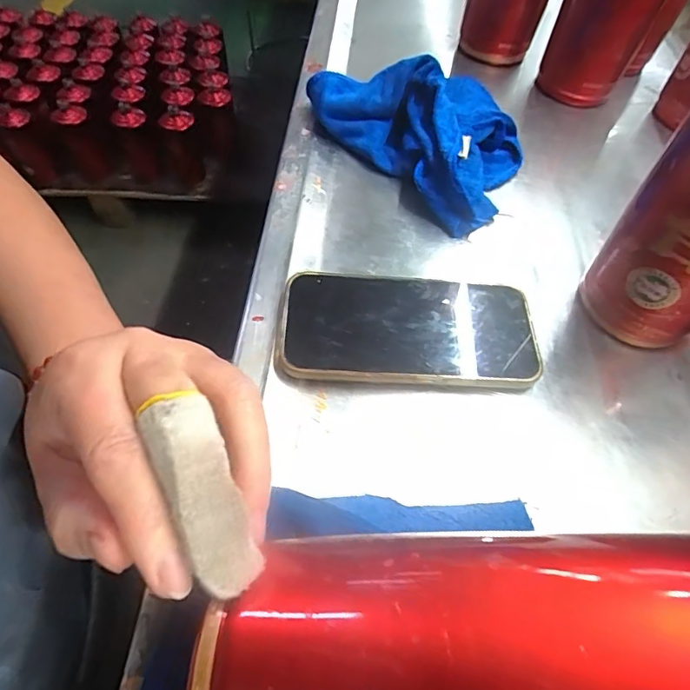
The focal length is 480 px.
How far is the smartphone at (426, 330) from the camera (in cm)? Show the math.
Edge pixels: (279, 325), (536, 338)
True size parallel to the image plane ~ 16.3 cm
Apparent size = sqrt((536 - 279)**2 + (338 - 325)**2) = 257 px
Distance from the camera = focal length * true size / apparent size = 480 * 16.3 / 257 = 30.4 cm
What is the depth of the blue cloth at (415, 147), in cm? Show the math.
Edge pixels: (315, 73), (492, 221)
True size parallel to the image plane ~ 19.3 cm
Apparent size = sqrt((492 - 315)**2 + (221 - 73)**2) = 231 px
Distance from the camera = focal length * true size / apparent size = 480 * 19.3 / 231 = 40.1 cm
